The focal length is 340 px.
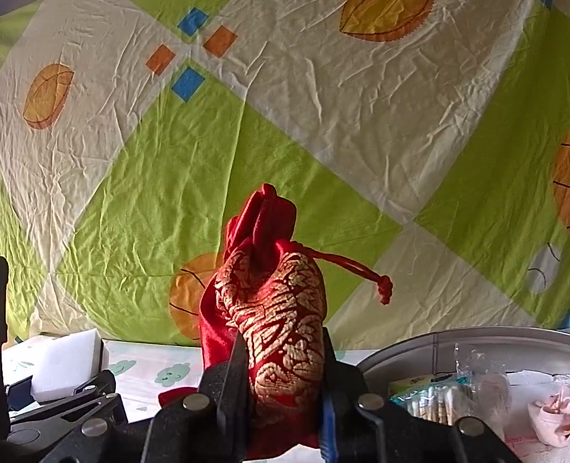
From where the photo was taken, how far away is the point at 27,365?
1.308 feet

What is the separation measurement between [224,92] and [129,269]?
0.28 meters

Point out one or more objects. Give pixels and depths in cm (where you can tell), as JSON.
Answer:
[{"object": "round tin", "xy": [565, 356]}, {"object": "red pouch", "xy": [276, 312], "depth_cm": 10.4}]

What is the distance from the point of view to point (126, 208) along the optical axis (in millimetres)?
439

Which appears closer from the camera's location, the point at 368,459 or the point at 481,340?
the point at 368,459

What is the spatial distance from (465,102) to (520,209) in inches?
6.39

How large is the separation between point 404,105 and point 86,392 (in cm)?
42.0

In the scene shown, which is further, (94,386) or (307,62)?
(307,62)

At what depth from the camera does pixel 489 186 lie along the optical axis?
1.245 ft

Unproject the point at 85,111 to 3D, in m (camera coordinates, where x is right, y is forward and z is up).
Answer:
(-0.315, 0.438, 0.196)

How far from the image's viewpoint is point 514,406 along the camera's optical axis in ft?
0.77

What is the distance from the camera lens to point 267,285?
0.12 m

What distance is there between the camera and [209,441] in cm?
6.5

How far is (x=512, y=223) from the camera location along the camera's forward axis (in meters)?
0.38

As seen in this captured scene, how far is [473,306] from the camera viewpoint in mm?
402

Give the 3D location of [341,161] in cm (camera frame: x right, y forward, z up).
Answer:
(6.7, 38.6, 8.2)

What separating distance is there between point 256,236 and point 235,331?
42 millimetres

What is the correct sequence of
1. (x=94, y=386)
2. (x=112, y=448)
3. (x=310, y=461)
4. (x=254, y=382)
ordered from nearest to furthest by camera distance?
(x=112, y=448) < (x=254, y=382) < (x=94, y=386) < (x=310, y=461)
